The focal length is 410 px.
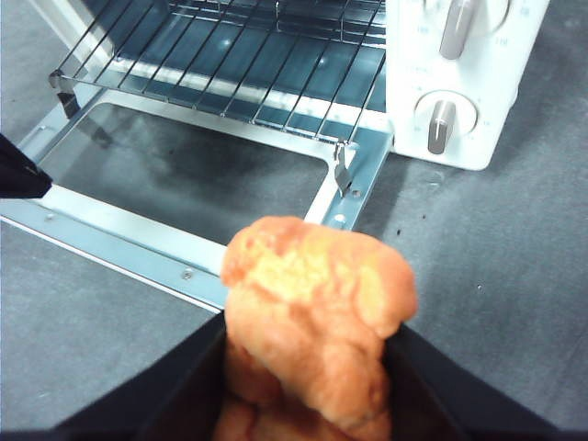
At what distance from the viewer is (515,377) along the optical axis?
0.826ft

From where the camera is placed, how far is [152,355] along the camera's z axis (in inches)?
11.78

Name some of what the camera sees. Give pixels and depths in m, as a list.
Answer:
- bread [317, 311]: 0.096 m

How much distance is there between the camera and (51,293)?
1.104 feet

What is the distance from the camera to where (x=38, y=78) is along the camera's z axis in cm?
46.4

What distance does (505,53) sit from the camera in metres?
0.200

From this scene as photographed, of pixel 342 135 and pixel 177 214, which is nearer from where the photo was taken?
pixel 342 135

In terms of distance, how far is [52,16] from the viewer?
1.139 ft

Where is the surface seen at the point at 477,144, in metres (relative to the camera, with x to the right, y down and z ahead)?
(0.111, -0.047, 0.263)

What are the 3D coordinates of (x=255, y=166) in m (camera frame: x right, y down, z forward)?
(-0.039, -0.045, 0.357)

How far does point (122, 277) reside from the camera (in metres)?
0.332

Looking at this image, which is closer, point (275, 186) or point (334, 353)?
point (334, 353)

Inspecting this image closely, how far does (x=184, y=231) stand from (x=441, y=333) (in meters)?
0.209

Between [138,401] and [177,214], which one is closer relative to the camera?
[138,401]

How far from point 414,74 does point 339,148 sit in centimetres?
7.8

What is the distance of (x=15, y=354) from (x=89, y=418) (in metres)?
0.317

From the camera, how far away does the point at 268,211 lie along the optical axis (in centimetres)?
33.5

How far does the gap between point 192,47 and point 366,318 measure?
1.239ft
